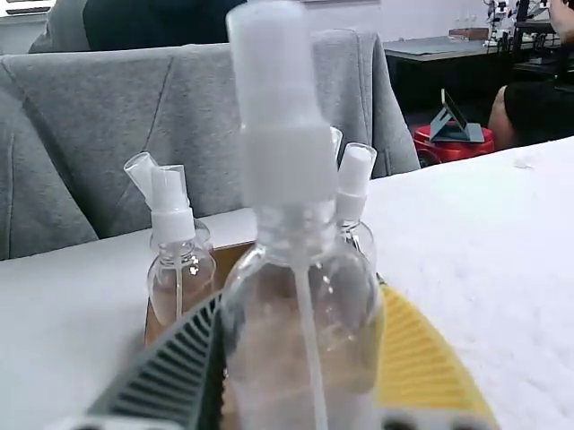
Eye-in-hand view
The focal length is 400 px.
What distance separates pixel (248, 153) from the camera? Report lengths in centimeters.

Roughly 9.0 cm from the viewpoint.

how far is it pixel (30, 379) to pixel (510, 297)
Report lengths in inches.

Straight line: 14.7 in.

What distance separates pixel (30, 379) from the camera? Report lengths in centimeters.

29.5 cm.

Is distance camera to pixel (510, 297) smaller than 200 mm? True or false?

False.

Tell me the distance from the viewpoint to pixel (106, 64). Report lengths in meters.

I'd say 0.390 m.

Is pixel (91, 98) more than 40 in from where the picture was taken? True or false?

False.

